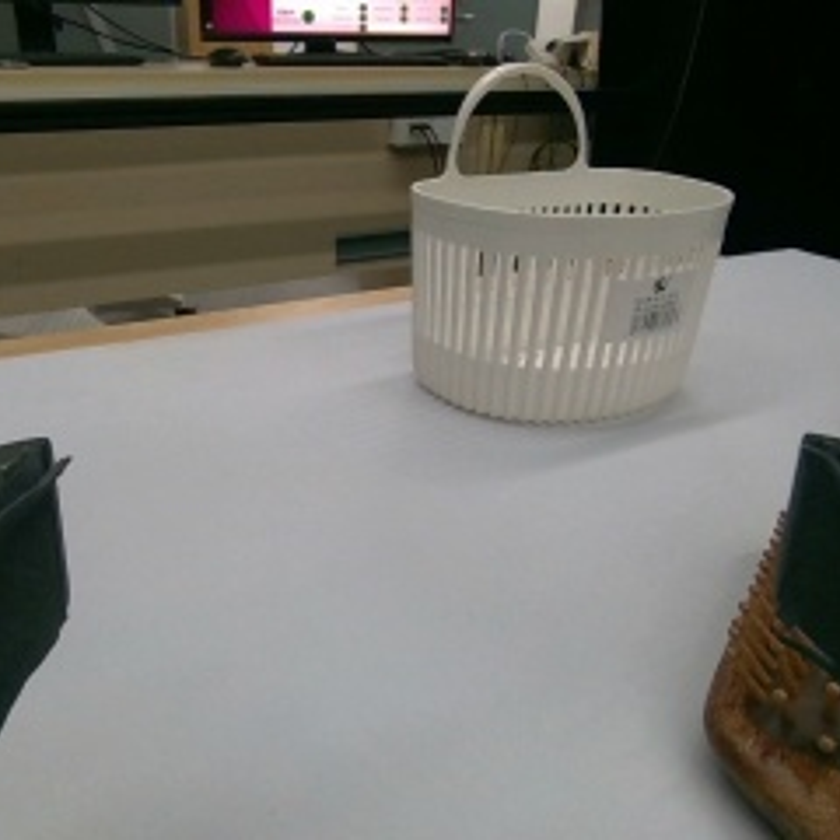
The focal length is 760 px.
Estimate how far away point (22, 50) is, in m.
1.645
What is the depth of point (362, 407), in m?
0.384
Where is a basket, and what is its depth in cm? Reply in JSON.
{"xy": [558, 316], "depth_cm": 33.6}
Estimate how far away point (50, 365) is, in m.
0.432
